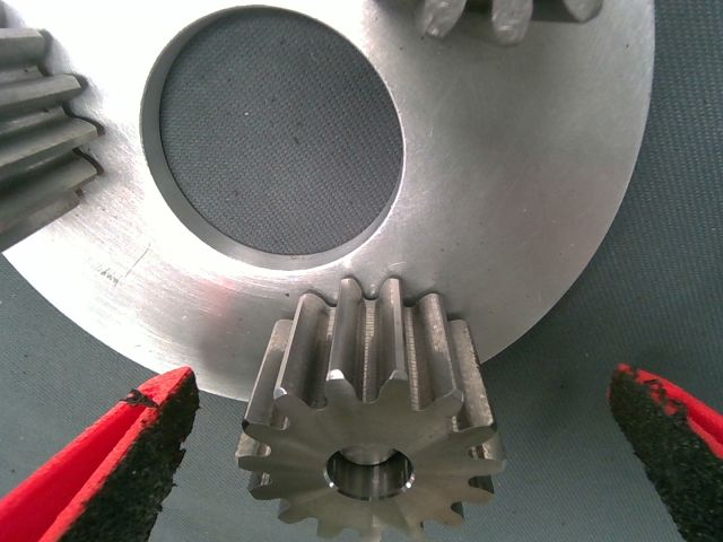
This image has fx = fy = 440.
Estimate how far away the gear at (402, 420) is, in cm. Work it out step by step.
Actual size: about 4.8 cm
Opposite edges: (257, 374), (502, 453)
Apparent size = sqrt((502 - 257)^2 + (453 - 374)^2) = 257 px
Depth = focal length * actual size / apparent size = 440 * 4.8 / 257 = 8.2 cm
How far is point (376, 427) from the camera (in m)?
0.074
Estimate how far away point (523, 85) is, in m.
0.075
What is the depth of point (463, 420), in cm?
7.5
